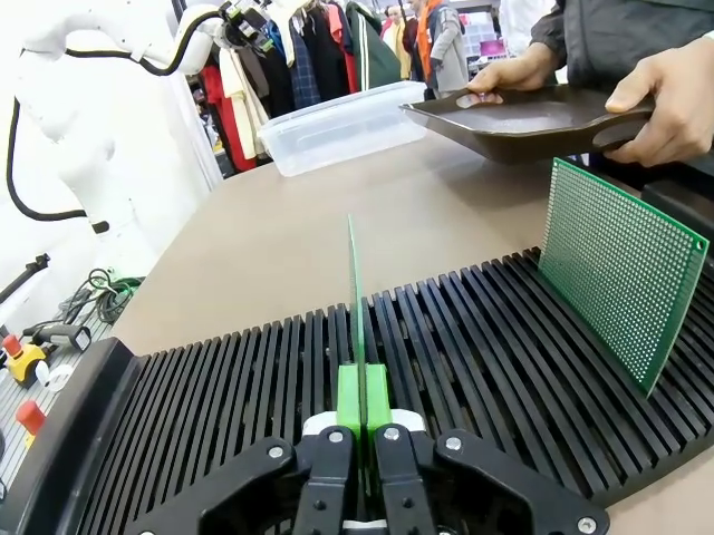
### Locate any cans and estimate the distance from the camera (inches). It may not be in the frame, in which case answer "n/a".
n/a

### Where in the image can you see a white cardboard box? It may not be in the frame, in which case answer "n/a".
n/a

